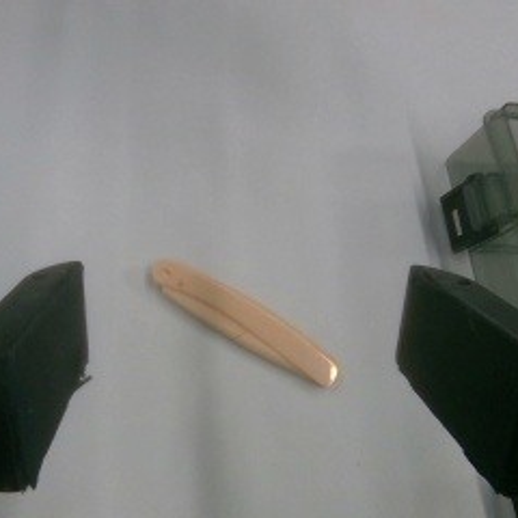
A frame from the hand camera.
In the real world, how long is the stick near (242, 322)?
I'd say 8.1 cm.
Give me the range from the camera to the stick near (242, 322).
Maybe 17.5 cm.
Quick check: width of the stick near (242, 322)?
1.6 cm
